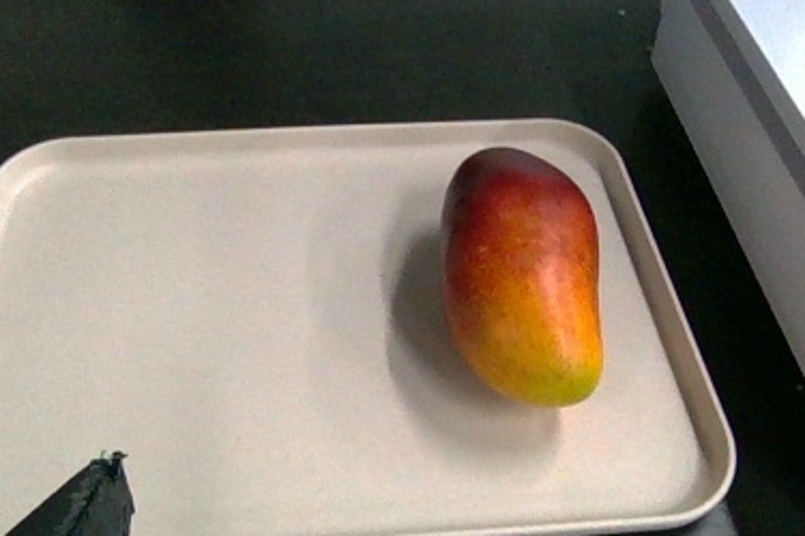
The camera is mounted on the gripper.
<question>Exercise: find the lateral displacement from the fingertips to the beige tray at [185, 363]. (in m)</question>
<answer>left 0.092</answer>
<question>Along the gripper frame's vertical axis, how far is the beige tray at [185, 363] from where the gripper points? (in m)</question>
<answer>down 0.140</answer>
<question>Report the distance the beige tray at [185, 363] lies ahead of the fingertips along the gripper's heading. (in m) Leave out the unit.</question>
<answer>0.208</answer>
